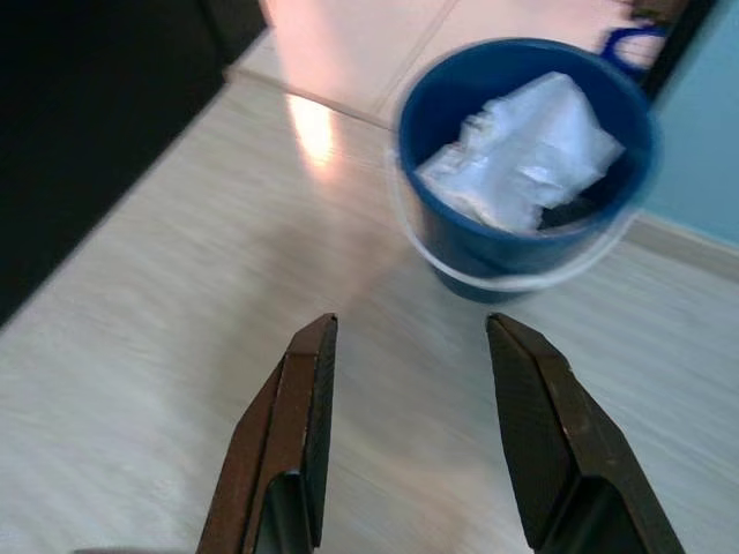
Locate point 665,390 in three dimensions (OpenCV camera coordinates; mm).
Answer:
(413, 165, 655)

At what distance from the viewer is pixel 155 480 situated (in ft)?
2.271

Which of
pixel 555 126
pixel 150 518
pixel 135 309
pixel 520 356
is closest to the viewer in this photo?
pixel 520 356

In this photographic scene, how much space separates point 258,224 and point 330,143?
211 mm

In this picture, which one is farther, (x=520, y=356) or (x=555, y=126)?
(x=555, y=126)

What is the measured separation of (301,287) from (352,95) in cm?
42.0

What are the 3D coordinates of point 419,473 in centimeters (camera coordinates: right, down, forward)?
(6.7, 28.0, 65.0)

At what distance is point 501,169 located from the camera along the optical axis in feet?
2.009

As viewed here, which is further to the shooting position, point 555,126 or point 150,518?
point 150,518

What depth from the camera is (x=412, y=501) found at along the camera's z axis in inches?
25.12

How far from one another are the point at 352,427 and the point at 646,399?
0.417 m

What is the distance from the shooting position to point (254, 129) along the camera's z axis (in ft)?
3.070

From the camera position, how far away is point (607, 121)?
1.811 feet

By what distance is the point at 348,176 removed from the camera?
2.852 feet

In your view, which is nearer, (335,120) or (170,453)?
(170,453)

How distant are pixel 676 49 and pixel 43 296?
1.032m

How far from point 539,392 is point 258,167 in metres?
0.884

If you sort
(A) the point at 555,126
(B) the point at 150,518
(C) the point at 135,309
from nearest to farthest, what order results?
(A) the point at 555,126 < (B) the point at 150,518 < (C) the point at 135,309

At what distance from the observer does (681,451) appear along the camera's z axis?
623 millimetres

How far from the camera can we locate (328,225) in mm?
835

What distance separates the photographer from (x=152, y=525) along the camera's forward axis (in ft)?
2.182

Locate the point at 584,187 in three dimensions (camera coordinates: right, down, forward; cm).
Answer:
(26.6, -10.7, 58.1)

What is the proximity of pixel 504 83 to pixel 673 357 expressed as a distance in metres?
0.456
